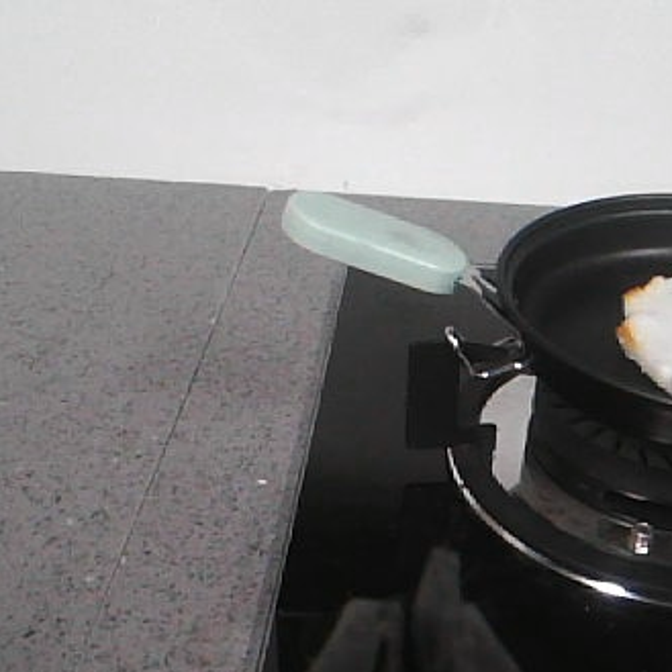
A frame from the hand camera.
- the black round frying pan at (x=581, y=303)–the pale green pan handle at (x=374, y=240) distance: 104 mm
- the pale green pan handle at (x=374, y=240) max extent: 72 mm
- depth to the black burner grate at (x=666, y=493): 364 mm
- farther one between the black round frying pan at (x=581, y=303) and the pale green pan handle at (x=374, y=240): The black round frying pan
